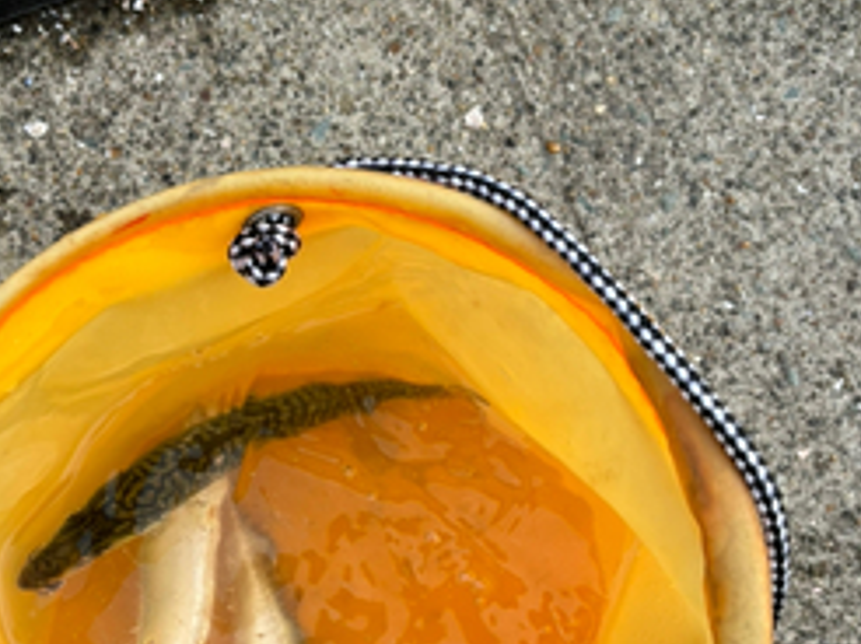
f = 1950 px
- Report the depth value at the black and white checkered strap.
A. 0.423 metres
B. 0.722 metres
- A
